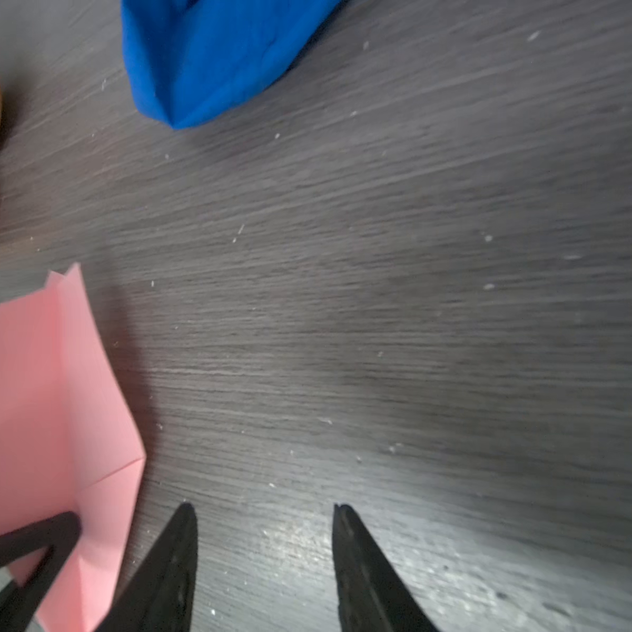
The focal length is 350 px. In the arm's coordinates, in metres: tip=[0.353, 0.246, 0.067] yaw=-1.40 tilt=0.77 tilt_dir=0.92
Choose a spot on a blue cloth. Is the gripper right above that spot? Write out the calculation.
Blue cloth: at (208, 51)
Where the gripper would land: (332, 467)
Offset right in the image ≈ -0.036 m
Offset up in the image ≈ 0.151 m
Image right, in the arm's axes = (cos(yaw), sin(yaw)) = (cos(-1.40), sin(-1.40)) = (0.170, -0.985)
Image up, in the arm's axes = (-sin(yaw), cos(yaw)) = (0.985, 0.170)
Move = offset right × image right + offset up × image up = -0.036 × (0.170, -0.985) + 0.151 × (0.985, 0.170) = (0.143, 0.061) m
Target = tip + move = (0.353, 0.246) + (0.143, 0.061) = (0.496, 0.307) m
Distance to move = √(0.143² + 0.061²) = 0.155 m
Lined up (within 0.02 m)? 0.155 ≥ 0.02, so no
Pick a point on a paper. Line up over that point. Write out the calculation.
Paper: at (39, 400)
Where the gripper would land: (332, 467)
Offset right in the image ≈ -0.155 m
Offset up in the image ≈ 0.017 m
Image right, in the arm's axes = (cos(yaw), sin(yaw)) = (cos(-1.40), sin(-1.40)) = (0.170, -0.985)
Image up, in the arm's axes = (-sin(yaw), cos(yaw)) = (0.985, 0.170)
Move = offset right × image right + offset up × image up = -0.155 × (0.170, -0.985) + 0.017 × (0.985, 0.170) = (-0.010, 0.156) m
Target = tip + move = (0.353, 0.246) + (-0.010, 0.156) = (0.343, 0.402) m
Distance to move = √((-0.010)² + 0.156²) = 0.156 m
Lined up before the move (within 0.02 m)? 0.156 ≥ 0.02, so no
